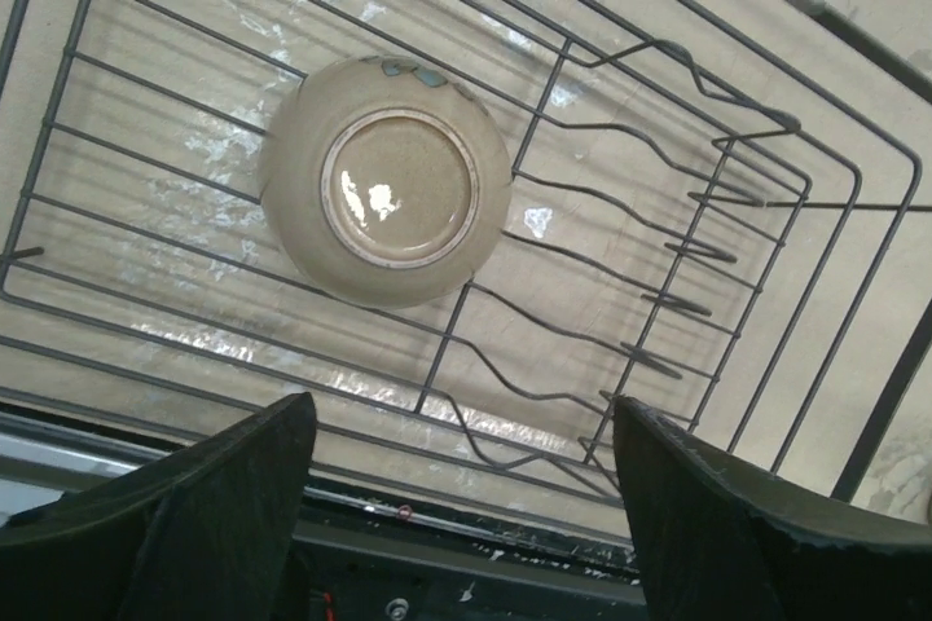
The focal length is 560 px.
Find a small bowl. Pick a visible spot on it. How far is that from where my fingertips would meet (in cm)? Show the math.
Where the fingertips would meet: at (462, 405), depth ≈ 14.8 cm
Small bowl: at (385, 158), depth ≈ 20.4 cm
Ahead = object depth - fingertip depth = 20.4 - 14.8 = 5.6 cm
Right of the fingertips ≈ -3.1 cm
Down from the fingertips ≈ -8.1 cm
Straight-line distance = √(ahead² + right² + down²) = √(5.6² + (-3.1)² + (-8.1)²) = 10.3 cm
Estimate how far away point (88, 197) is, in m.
0.256
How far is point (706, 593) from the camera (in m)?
0.085
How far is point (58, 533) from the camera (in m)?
0.062
